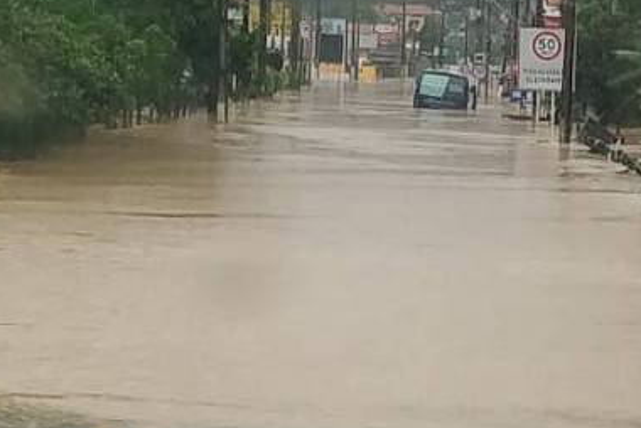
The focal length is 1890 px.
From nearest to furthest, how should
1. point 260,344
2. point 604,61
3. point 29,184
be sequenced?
1. point 260,344
2. point 29,184
3. point 604,61

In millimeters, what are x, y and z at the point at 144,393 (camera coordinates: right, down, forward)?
(-1140, 1161, 12274)

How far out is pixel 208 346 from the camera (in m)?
14.5

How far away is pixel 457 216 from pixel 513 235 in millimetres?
2933

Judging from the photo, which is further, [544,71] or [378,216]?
[544,71]

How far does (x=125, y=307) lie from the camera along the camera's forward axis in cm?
1675

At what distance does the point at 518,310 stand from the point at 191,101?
6060cm

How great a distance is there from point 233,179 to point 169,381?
75.4ft

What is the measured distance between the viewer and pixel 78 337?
14776 mm

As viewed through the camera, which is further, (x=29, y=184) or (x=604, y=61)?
(x=604, y=61)

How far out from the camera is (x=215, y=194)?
104 feet

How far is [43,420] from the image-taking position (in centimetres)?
1109

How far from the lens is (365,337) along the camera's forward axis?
50.0 feet

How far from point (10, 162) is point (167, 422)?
2965cm

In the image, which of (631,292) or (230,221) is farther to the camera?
(230,221)

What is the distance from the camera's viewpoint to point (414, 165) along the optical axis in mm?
41982

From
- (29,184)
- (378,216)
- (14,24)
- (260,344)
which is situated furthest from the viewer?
(14,24)

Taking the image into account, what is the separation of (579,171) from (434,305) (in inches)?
998

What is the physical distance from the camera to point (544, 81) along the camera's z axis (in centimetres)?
6482

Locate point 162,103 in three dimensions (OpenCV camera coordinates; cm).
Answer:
(-530, -371, 6353)

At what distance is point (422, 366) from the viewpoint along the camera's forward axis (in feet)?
45.3

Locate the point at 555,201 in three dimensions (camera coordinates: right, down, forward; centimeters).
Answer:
(402, -22, 3252)

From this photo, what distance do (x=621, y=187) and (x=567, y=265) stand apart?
15.3 meters
